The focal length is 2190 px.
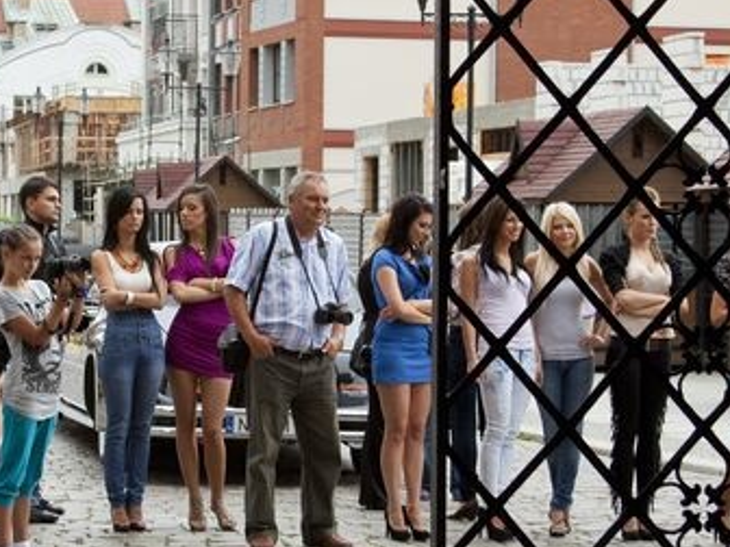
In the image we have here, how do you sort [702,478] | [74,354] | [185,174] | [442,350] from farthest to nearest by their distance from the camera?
[185,174] > [74,354] > [702,478] > [442,350]

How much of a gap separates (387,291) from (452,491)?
5.87 feet

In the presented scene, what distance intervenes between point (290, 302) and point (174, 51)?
61825 millimetres

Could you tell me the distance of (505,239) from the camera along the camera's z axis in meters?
12.1

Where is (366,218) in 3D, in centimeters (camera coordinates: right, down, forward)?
(1, -93, 3698)

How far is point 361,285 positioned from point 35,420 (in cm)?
255

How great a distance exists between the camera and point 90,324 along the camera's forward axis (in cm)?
1857

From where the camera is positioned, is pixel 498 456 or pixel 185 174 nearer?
pixel 498 456

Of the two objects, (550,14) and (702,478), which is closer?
(702,478)

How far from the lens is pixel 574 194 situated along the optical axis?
24.3 m

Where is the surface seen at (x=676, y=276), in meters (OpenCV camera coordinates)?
(1.67, 0.02, 11.94)

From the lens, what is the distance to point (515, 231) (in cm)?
1271

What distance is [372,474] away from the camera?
13.2 meters

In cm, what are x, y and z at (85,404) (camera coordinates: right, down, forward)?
(-222, 105, 1729)

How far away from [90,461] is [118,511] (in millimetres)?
4454

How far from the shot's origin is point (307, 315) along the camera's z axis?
11.7 meters

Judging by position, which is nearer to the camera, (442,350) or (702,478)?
(442,350)

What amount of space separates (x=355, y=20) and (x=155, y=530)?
44.1m

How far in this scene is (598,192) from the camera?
85.0 ft

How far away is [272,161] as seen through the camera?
59128mm

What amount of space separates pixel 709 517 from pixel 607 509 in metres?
7.99

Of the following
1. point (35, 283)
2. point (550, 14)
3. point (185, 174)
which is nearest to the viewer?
point (35, 283)

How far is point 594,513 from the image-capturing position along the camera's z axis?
13383mm
